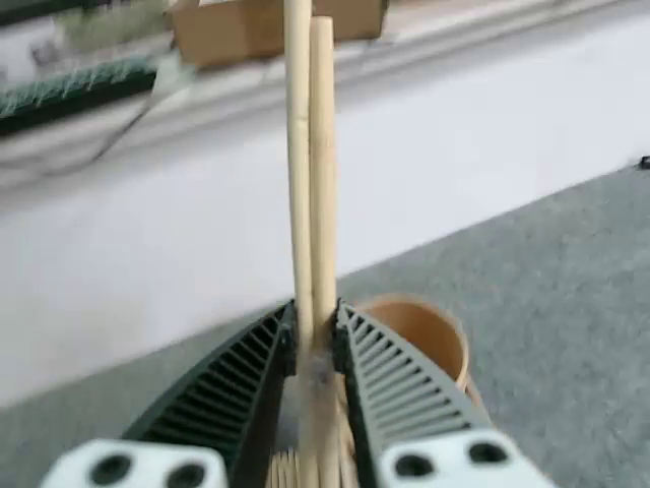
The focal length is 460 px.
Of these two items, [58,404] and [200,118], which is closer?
[200,118]

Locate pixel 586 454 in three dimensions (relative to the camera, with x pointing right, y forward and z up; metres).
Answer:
(0.200, 0.350, -0.162)

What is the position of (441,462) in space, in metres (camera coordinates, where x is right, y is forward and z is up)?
(0.018, 0.072, -0.034)

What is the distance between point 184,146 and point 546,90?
15.68 inches

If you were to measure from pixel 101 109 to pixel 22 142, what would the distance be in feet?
0.208

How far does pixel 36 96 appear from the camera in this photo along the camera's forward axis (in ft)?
1.200

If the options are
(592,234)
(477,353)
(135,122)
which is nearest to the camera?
(135,122)

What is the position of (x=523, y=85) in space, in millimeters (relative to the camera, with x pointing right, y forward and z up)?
(217, 504, 171)

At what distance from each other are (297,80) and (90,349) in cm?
48.9

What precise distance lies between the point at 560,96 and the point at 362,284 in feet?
1.027

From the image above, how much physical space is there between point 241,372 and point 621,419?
1.259 feet

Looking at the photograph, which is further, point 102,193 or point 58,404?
point 58,404

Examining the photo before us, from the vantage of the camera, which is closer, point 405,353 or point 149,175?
point 405,353

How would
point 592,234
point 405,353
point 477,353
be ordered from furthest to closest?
point 592,234 > point 477,353 > point 405,353

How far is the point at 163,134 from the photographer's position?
39.3 centimetres

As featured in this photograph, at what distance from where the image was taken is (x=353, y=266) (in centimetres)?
56.1

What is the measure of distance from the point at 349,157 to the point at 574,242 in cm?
28.3

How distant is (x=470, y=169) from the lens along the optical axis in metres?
0.540

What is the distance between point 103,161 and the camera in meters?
0.408

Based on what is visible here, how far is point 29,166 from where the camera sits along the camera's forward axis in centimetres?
36.6

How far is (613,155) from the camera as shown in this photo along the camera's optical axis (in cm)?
60.2

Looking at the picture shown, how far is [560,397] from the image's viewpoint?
1.286 feet

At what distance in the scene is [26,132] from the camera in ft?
1.168
